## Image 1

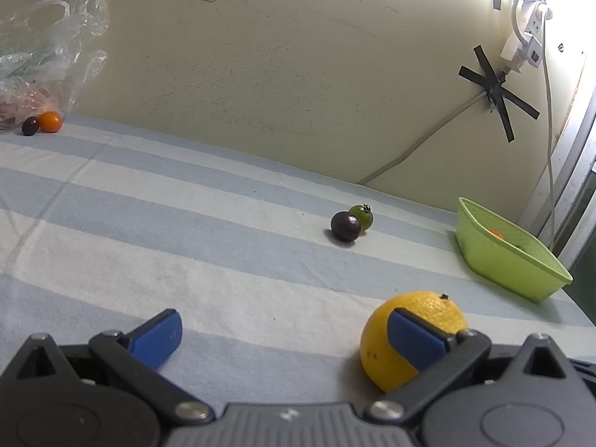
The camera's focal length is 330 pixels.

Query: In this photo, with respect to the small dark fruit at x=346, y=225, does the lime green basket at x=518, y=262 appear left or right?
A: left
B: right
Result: B: right
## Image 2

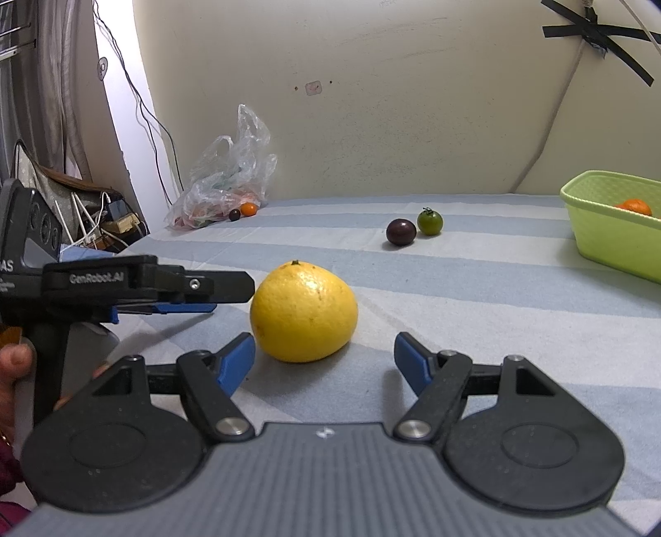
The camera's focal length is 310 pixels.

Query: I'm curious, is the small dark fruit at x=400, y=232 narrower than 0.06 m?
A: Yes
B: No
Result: A: Yes
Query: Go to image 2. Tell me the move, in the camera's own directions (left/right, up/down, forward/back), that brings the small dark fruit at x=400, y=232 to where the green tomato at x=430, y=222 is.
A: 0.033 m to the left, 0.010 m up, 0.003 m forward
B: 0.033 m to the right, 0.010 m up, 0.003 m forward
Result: B: 0.033 m to the right, 0.010 m up, 0.003 m forward
